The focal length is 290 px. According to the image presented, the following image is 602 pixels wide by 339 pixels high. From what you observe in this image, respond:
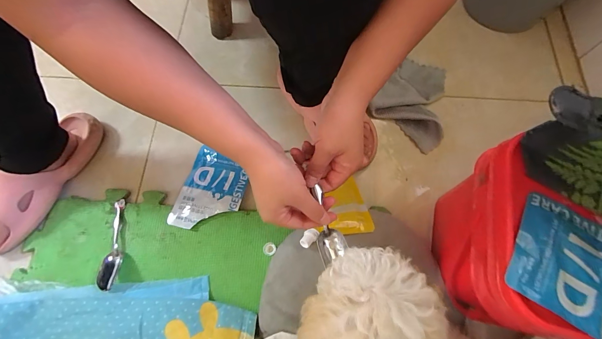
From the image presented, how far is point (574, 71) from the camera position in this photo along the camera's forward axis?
0.580 meters

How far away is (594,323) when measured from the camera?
251mm

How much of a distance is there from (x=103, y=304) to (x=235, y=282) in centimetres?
18.2

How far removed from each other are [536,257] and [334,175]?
206 mm

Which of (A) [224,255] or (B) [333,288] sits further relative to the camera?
(A) [224,255]

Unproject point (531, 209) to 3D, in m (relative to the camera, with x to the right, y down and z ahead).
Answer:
(0.234, 0.041, 0.291)

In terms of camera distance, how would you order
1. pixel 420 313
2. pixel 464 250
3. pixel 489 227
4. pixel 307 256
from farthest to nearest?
pixel 307 256, pixel 464 250, pixel 489 227, pixel 420 313

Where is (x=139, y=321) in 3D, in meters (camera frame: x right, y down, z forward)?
(-0.221, 0.208, 0.394)

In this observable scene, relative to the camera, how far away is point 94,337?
0.393 meters

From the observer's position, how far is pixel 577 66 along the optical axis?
1.904 feet

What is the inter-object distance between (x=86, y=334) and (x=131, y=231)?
0.149 meters

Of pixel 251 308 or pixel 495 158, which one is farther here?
pixel 251 308

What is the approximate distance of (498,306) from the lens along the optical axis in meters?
0.282

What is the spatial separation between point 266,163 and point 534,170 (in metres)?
0.284

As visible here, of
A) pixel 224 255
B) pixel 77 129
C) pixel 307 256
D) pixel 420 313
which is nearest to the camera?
pixel 420 313

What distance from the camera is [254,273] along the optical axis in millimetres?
448

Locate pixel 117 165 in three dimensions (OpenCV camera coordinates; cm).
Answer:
(-33.2, -0.8, 52.0)

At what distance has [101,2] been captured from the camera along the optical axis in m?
0.240

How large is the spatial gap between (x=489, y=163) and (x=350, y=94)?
185 millimetres

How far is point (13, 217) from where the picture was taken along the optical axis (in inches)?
17.67

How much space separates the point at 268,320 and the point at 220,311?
7.2 centimetres

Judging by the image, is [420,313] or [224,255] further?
[224,255]

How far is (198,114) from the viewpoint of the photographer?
0.277 m
